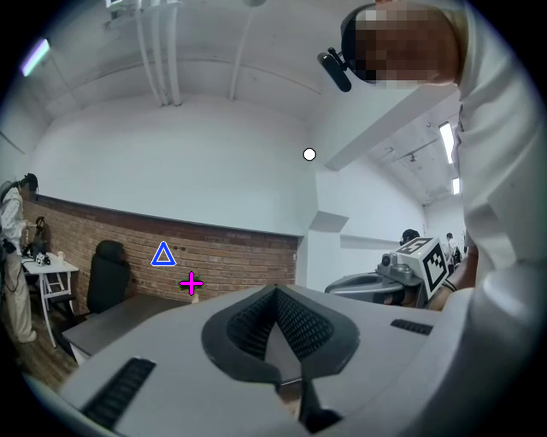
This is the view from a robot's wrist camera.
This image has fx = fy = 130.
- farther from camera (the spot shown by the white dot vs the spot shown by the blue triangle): the spot shown by the white dot
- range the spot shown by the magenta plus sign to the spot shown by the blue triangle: 0.44 metres
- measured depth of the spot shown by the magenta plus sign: 0.76 metres
